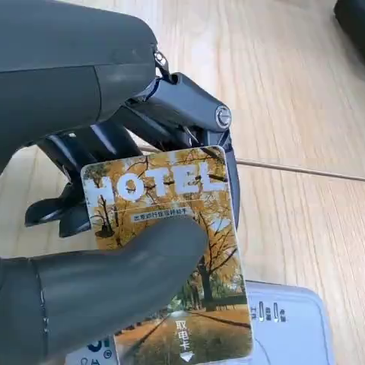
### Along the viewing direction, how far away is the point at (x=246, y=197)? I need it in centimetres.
23.0 centimetres

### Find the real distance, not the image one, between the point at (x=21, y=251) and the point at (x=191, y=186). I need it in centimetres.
10.3 centimetres

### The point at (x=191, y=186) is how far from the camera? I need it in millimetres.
128 millimetres

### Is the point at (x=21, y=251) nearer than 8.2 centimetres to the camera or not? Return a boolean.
False

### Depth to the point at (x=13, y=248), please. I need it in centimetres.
17.3 centimetres

